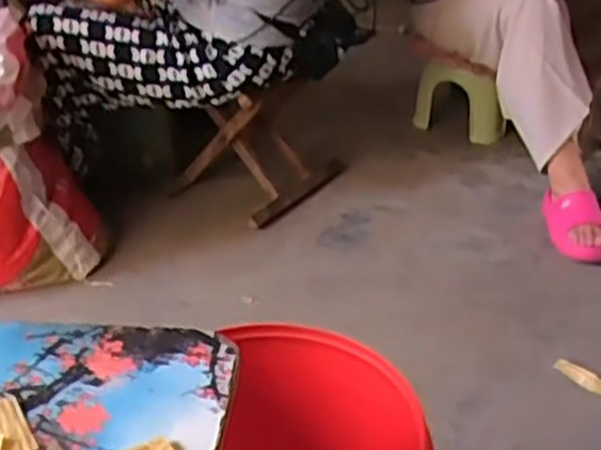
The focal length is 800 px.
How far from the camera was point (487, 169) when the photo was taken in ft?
5.562

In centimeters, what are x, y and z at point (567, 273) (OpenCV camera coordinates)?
(46.9, 8.5, 137.9)

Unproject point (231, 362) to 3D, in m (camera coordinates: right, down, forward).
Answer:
(-0.048, 0.096, 0.562)

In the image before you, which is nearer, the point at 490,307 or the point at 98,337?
the point at 98,337

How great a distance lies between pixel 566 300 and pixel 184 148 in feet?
2.527

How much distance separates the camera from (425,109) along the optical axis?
178.8 centimetres

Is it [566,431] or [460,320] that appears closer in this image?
[566,431]

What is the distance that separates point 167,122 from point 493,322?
0.695m

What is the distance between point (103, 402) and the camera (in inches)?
20.86

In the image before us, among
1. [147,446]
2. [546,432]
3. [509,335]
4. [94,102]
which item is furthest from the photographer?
[94,102]

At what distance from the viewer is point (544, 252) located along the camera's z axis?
1.411m

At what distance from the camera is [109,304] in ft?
4.501

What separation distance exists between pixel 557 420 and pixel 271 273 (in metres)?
0.559

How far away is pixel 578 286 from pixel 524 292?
95 mm

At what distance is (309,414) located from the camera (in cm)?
82.1

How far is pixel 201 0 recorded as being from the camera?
132.2cm

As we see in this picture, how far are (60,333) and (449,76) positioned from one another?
1253 mm

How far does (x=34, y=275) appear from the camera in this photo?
1.368m

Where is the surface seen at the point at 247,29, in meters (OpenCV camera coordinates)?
(-0.088, -0.325, 1.332)

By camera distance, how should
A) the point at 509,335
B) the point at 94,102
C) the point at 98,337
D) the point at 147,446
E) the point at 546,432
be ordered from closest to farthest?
1. the point at 147,446
2. the point at 98,337
3. the point at 546,432
4. the point at 509,335
5. the point at 94,102

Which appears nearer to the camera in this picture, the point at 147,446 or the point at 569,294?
the point at 147,446

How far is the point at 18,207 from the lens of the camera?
130.8 centimetres

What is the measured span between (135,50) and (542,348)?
822mm
